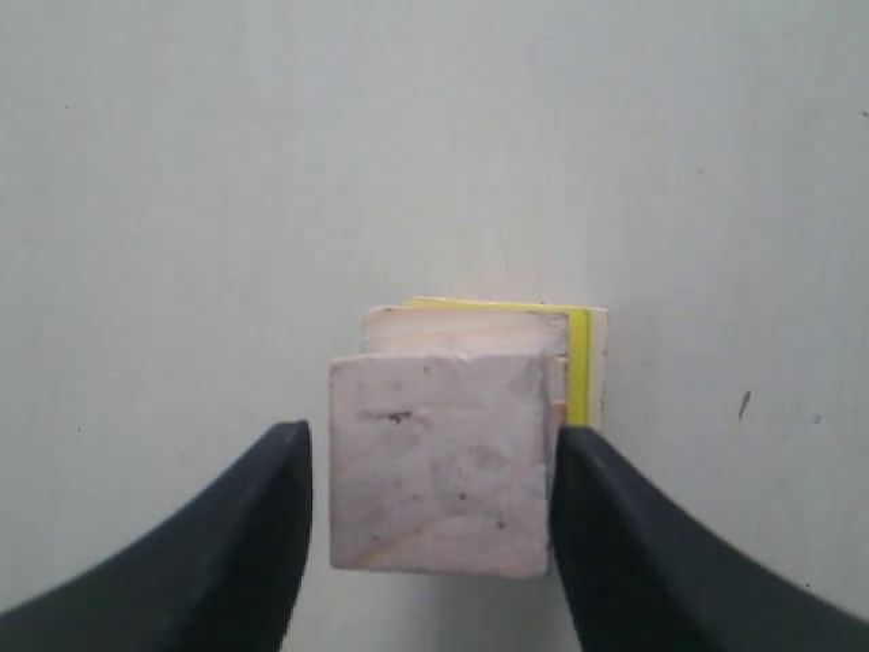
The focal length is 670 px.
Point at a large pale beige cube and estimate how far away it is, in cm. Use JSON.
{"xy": [439, 433], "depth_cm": 11.6}
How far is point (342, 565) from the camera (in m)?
0.118
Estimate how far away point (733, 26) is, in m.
0.335
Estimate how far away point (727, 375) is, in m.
0.324
